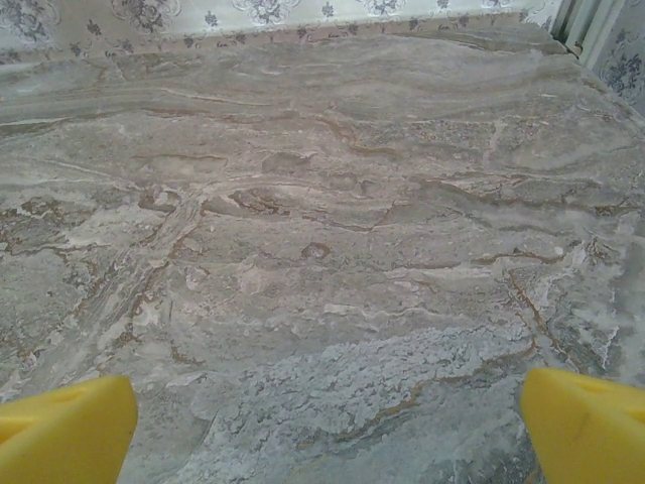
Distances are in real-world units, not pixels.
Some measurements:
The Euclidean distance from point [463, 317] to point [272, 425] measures 9.4 centimeters.
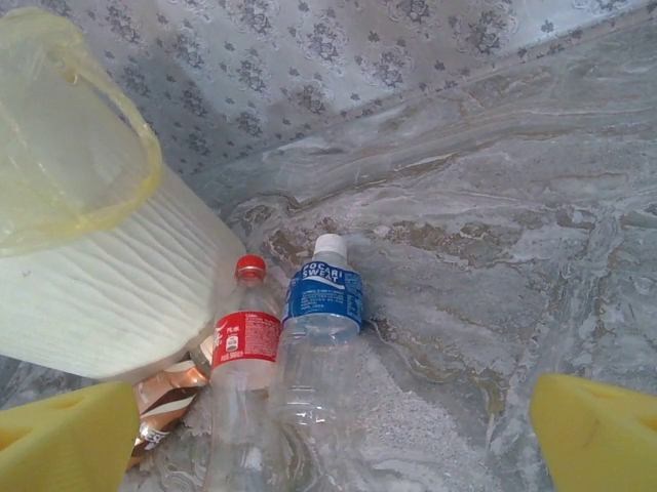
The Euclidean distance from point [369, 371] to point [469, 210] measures 16.7 centimeters.
